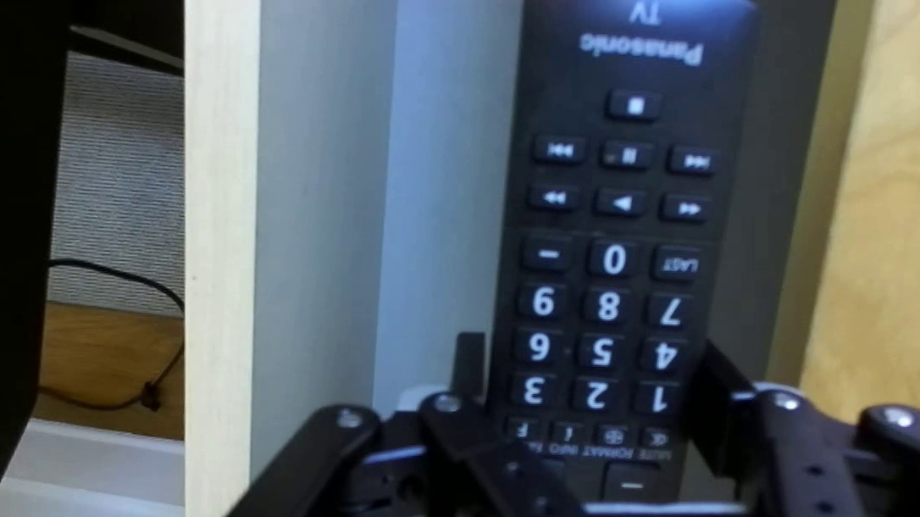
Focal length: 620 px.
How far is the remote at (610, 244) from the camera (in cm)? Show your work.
Physical size ≈ 4.9 cm
Edge pixels: (502, 233), (719, 255)
Apparent size = √((719 - 502)² + (255 - 233)²) = 218 px
Distance = focal length · physical size / apparent size = 620 · 4.9 / 218 = 13.9 cm
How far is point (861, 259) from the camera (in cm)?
15.0
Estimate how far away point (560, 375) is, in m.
0.143
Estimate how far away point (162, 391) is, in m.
1.158
